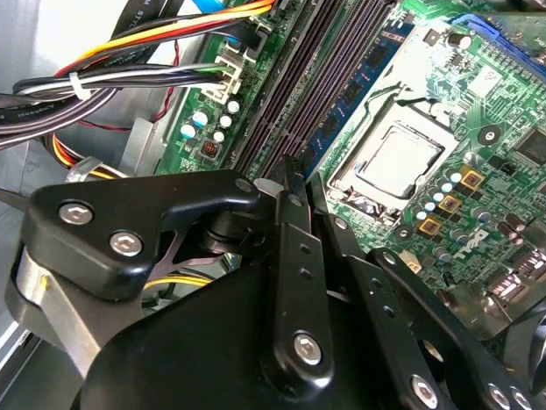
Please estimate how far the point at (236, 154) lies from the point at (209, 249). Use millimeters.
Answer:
around 86 mm
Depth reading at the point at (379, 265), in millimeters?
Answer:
around 119 mm
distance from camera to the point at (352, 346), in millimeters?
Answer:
around 81 mm
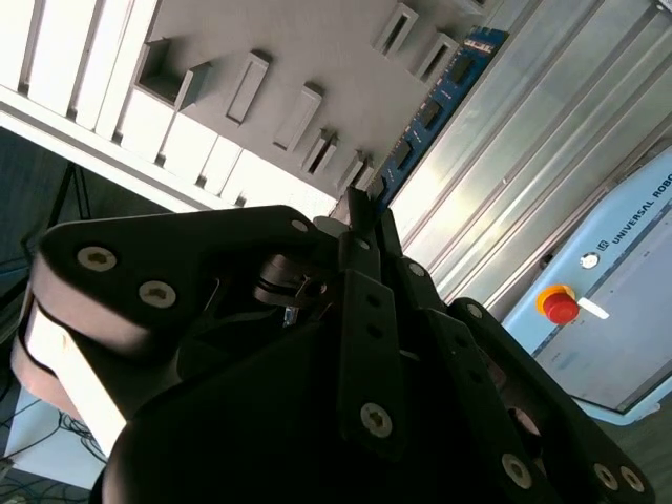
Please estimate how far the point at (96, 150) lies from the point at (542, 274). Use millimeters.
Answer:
around 425 mm
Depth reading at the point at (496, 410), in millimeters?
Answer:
around 81 mm
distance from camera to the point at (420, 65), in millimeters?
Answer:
around 309 mm
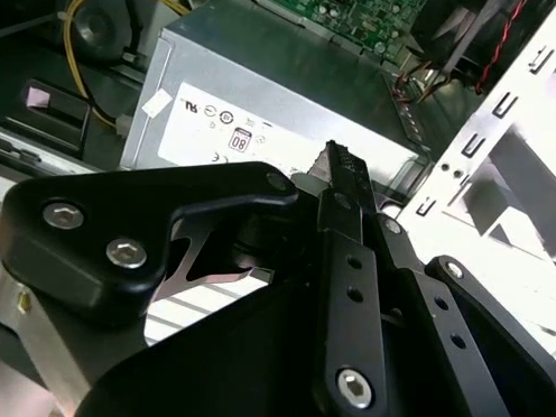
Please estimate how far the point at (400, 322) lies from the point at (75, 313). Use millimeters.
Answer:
around 63 mm
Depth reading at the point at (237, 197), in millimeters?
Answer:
around 104 mm
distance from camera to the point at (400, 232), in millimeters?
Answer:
around 125 mm
